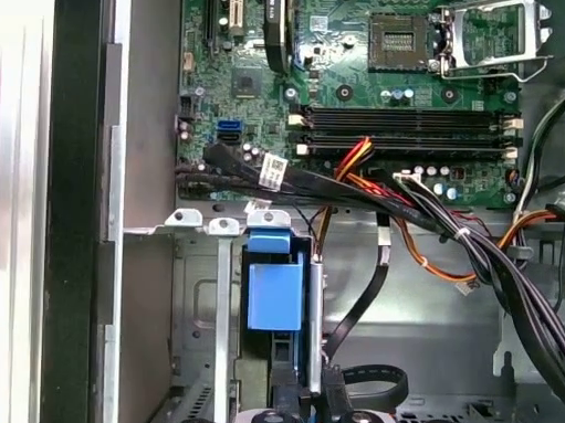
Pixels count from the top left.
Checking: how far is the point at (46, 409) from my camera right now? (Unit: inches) 6.2
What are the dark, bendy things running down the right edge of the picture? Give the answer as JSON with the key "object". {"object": "cables"}
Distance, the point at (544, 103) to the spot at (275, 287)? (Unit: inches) 10.5
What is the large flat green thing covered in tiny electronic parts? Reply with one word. Motherboard
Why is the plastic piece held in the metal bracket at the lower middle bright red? It's blue, not red.
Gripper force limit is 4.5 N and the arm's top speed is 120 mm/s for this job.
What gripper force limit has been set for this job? The gripper force limit is 4.5 N.
